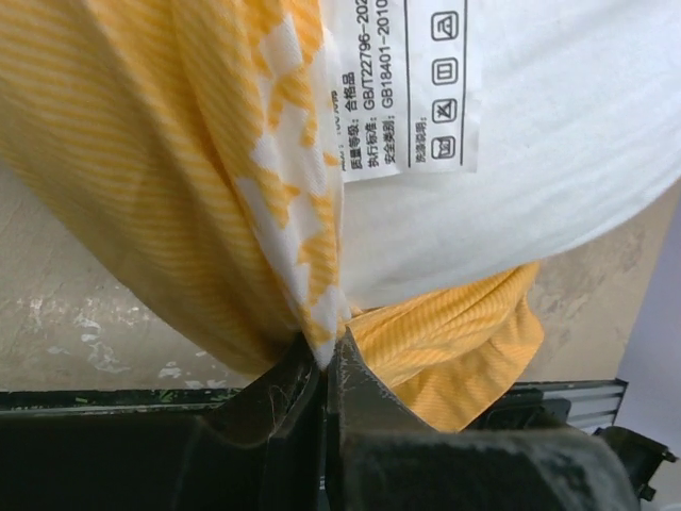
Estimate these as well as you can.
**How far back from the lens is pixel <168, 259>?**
4.3 inches

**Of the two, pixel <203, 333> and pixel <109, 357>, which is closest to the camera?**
pixel <203, 333>

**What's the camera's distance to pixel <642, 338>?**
28.4 inches

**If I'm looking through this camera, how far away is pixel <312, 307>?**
4.3 inches

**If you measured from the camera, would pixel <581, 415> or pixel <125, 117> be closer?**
pixel <125, 117>

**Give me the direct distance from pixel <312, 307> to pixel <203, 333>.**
1.4 inches

